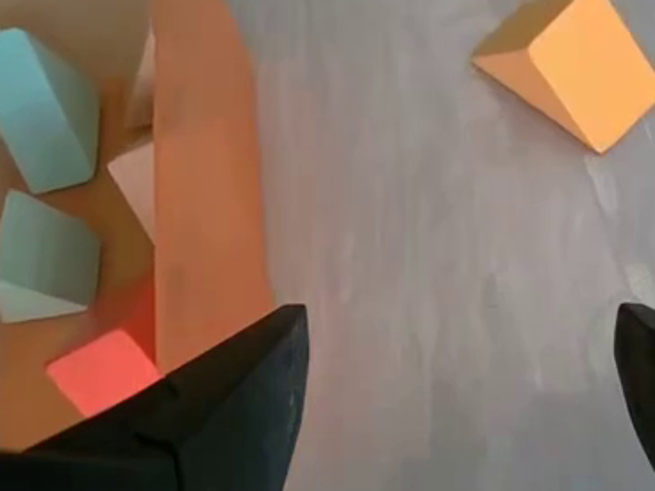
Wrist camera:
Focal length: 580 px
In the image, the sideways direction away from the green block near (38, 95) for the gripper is right.
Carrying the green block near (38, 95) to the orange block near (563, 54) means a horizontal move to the right in the frame.
